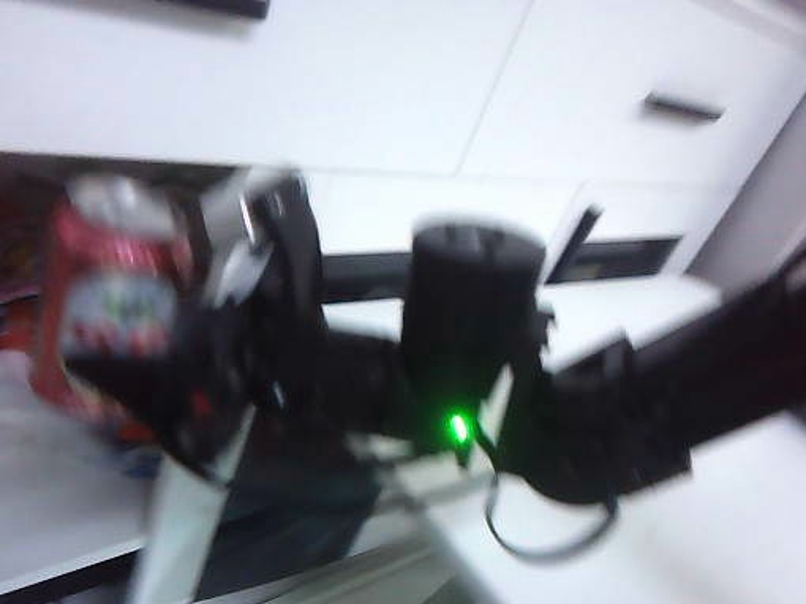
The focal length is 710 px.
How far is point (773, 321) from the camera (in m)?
0.287
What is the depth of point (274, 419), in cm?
35.2
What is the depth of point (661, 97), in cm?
69.3
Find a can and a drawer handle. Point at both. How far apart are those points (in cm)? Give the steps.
Can: pixel (117, 260), depth ≈ 32.1 cm
Drawer handle: pixel (661, 103), depth ≈ 70.0 cm
Gap in the image plane ≈ 44.0 cm
Depth gap = 70.0 − 32.1 = 37.9 cm
Straight-line distance = √(gap in the image plane² + depth gap²) = √(44.0² + 37.9²) = 58.1 cm
